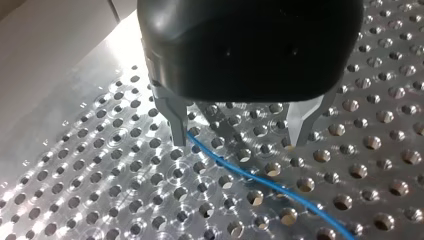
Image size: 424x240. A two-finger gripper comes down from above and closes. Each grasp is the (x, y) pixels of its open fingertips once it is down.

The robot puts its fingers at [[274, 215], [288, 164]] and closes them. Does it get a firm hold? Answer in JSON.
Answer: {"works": true}

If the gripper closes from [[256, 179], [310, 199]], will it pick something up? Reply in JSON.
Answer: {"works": false, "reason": "slips"}

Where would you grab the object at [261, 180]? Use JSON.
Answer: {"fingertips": [[260, 207], [284, 167]]}

